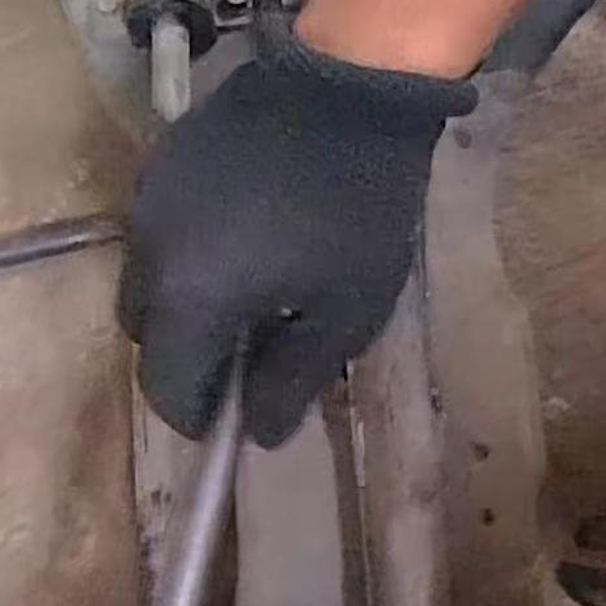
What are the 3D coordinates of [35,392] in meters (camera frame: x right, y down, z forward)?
(-0.152, 0.051, 0.465)

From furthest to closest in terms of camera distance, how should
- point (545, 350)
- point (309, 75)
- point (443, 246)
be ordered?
point (545, 350)
point (443, 246)
point (309, 75)

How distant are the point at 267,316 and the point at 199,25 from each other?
24.0cm

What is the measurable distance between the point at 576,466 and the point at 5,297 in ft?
1.104

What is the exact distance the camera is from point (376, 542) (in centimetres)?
34.2

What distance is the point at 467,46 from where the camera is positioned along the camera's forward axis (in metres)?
0.232

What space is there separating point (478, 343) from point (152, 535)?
184 mm

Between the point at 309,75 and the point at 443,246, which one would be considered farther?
the point at 443,246

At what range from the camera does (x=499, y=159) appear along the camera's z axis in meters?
0.502

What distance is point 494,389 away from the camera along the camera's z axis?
40.3 cm

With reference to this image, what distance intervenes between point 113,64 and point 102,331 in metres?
0.146

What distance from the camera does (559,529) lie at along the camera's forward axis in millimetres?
443

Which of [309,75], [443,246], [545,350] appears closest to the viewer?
[309,75]

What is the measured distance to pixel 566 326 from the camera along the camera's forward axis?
48.0 cm

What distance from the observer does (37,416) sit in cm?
46.2

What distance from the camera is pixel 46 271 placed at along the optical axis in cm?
47.8

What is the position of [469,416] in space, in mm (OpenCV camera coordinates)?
(79, 55, 395)

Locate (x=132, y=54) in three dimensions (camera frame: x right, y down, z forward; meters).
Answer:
(-0.090, -0.130, 0.439)

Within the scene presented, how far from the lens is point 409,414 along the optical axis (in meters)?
0.352

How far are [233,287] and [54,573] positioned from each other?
0.898 feet

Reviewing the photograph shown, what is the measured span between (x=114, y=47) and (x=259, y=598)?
11.35 inches

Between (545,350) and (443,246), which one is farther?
(545,350)

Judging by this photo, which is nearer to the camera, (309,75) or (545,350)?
(309,75)
